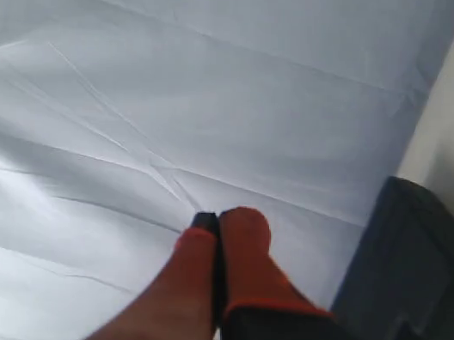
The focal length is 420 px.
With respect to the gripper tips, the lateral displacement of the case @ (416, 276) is 194 mm to the right.
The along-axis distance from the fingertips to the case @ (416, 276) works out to 238 mm.
